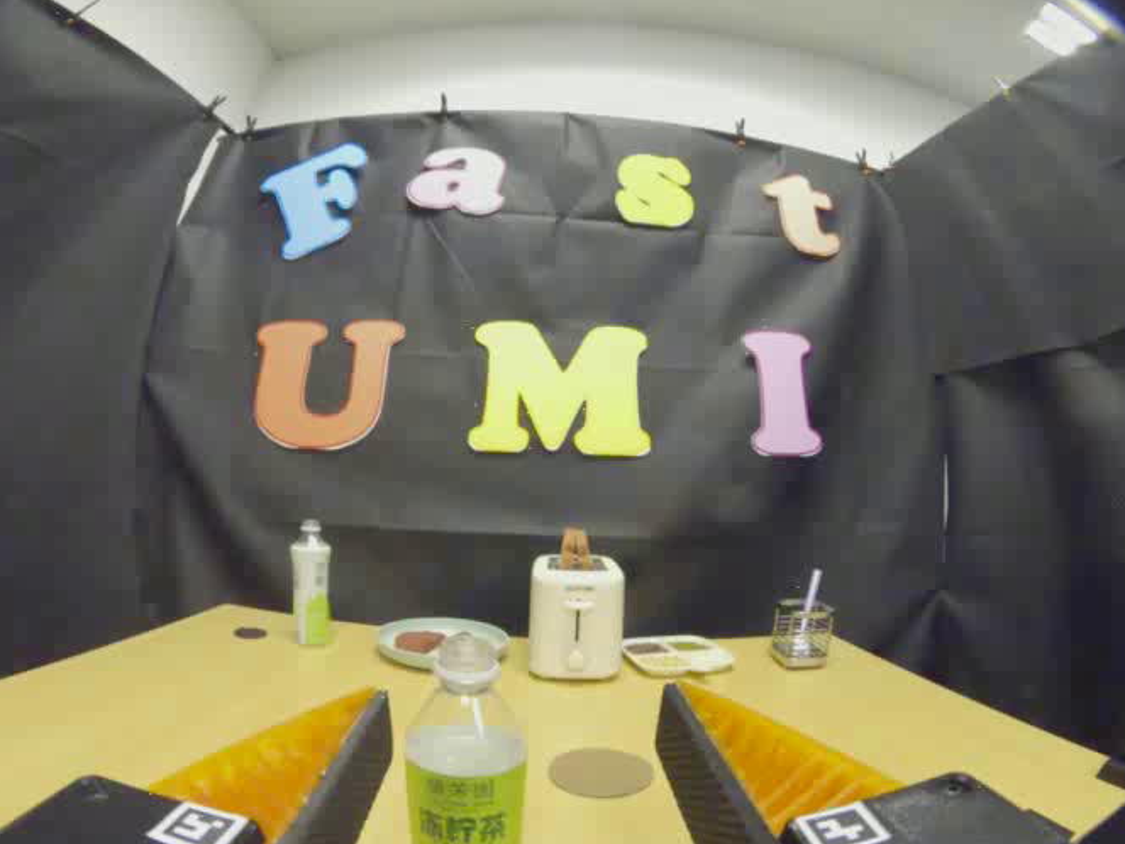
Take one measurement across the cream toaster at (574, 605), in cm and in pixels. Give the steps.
True size ≈ 12.5 cm
Edge pixels: (528, 604), (625, 608)
Size in the image = √((625 - 528)² + (608 - 604)²) = 97 px
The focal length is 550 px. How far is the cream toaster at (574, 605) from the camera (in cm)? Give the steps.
Depth = focal length × true size / size in the image = 550 × 12.5 / 97 = 70.9 cm
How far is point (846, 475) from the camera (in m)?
0.99
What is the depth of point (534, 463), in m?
1.02
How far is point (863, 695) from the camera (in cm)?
52.3
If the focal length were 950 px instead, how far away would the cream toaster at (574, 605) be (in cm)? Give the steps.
Depth = focal length × true size / size in the image = 950 × 12.5 / 97 = 122.4 cm
